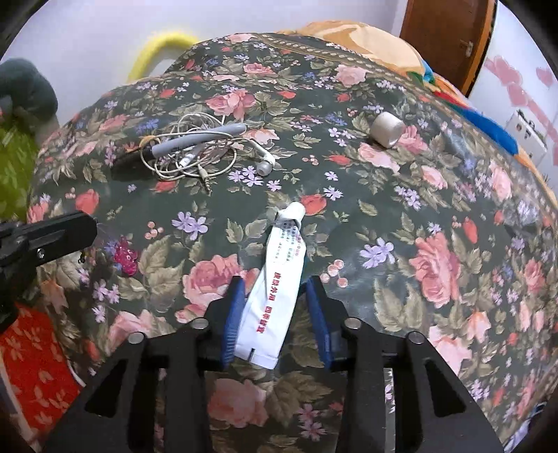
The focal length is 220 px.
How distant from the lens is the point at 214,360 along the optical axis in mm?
61

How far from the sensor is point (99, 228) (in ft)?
0.46

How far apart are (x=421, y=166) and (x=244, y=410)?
0.878 feet

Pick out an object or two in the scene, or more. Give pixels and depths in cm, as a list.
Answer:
- flowered bedspread [435, 216]: 15.4 cm
- grey marker [195, 140]: 16.2 cm
- white tube [279, 278]: 12.2 cm

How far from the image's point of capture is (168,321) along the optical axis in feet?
0.36

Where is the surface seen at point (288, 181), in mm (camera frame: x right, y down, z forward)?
(13, -40, 172)

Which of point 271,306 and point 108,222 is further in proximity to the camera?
point 108,222

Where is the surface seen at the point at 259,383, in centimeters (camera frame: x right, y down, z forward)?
(-0.7, 8.3, 9.4)

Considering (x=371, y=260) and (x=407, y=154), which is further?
(x=407, y=154)

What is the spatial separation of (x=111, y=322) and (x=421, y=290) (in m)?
0.21

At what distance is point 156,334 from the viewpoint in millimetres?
105

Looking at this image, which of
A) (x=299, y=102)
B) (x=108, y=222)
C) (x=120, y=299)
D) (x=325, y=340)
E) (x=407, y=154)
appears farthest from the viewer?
(x=299, y=102)

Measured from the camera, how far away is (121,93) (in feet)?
0.74

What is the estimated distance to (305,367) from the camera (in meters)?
0.10

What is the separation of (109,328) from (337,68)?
1.398 ft

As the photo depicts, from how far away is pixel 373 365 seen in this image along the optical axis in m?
0.05

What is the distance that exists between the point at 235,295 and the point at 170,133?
0.16m

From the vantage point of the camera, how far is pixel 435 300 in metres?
0.12
